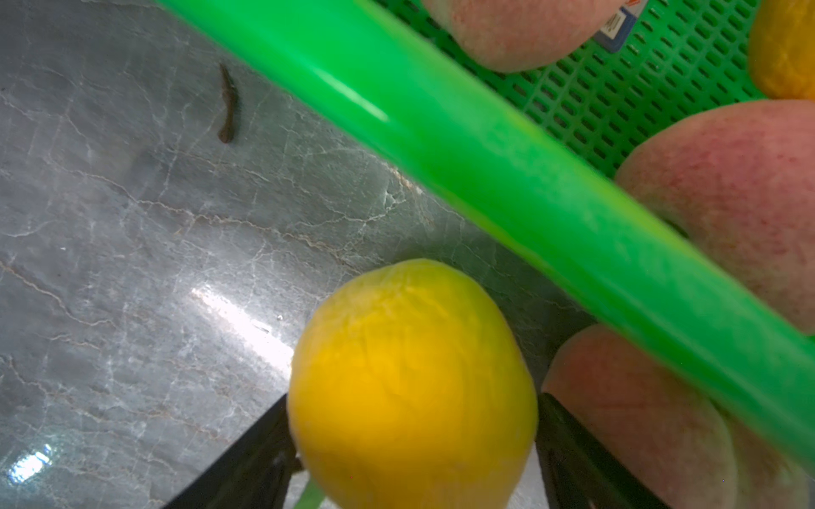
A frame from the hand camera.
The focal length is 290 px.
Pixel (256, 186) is 0 millimetres above the tabletop.
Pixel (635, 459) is 59 millimetres above the tabletop.
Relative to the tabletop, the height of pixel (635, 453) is 59 millimetres.
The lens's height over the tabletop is 134 millimetres.
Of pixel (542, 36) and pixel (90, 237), pixel (542, 36) is higher.
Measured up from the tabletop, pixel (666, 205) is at 48 millimetres.
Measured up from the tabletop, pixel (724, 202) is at 62 millimetres.
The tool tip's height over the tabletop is 40 millimetres.
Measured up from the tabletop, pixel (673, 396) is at 60 millimetres.
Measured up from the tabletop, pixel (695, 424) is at 65 millimetres.
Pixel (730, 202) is 63 millimetres above the tabletop.
